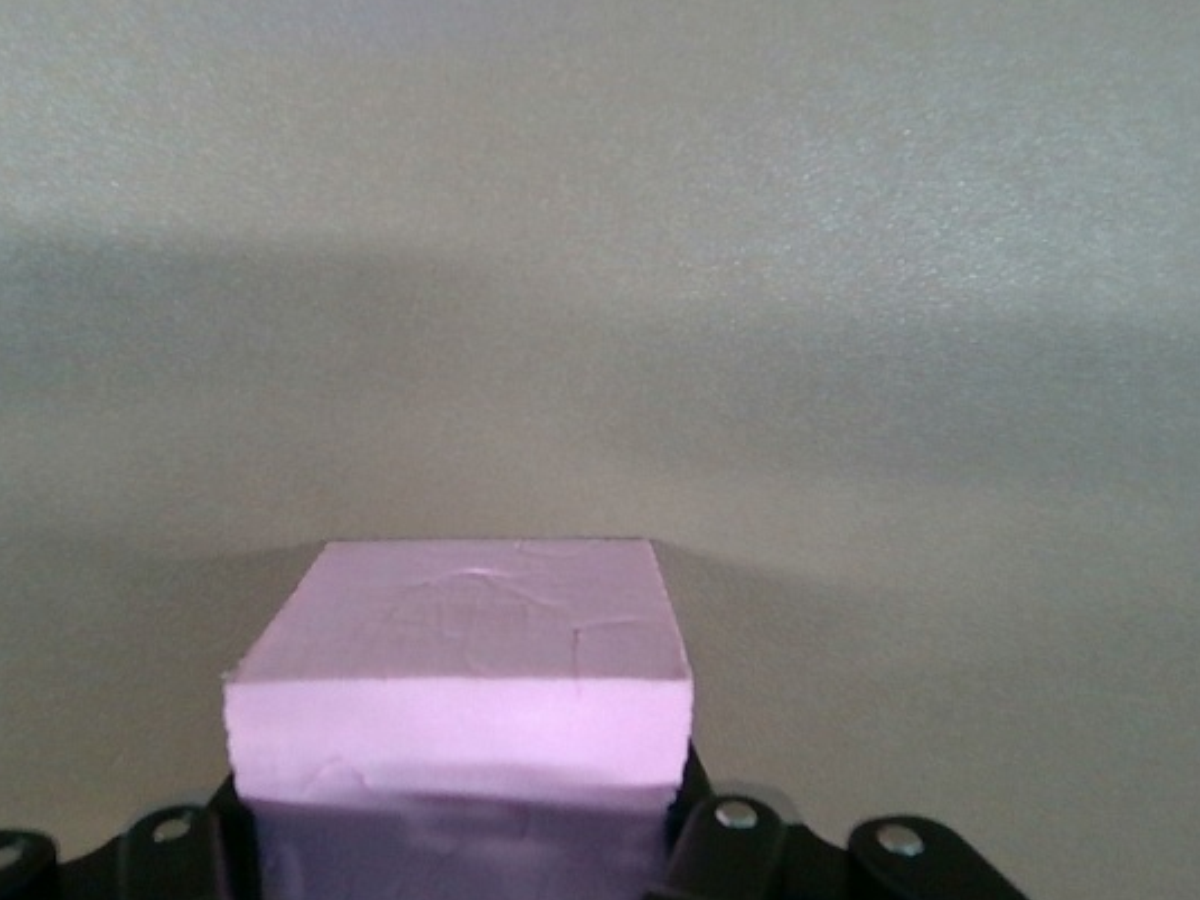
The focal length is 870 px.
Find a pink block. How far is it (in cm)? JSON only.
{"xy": [457, 715], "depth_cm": 11.2}
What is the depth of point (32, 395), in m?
0.166
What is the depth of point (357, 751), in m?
0.113
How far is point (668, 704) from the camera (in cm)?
11.3
